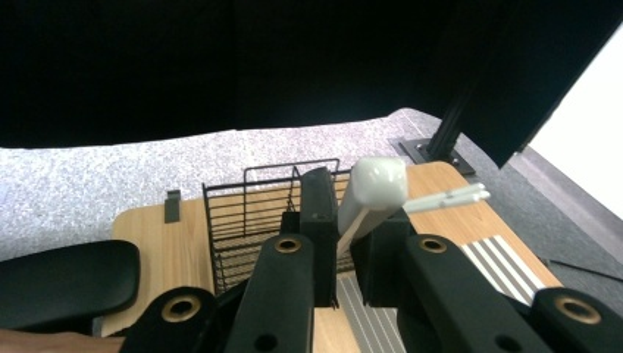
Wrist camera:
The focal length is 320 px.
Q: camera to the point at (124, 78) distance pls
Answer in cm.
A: 101.1 cm
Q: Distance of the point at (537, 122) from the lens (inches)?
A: 49.3 in
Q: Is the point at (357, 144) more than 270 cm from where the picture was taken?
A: no
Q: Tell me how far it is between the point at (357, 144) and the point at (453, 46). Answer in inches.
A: 25.0 in
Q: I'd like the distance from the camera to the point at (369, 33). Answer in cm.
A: 120.7 cm
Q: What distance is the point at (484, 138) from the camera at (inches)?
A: 56.6 in
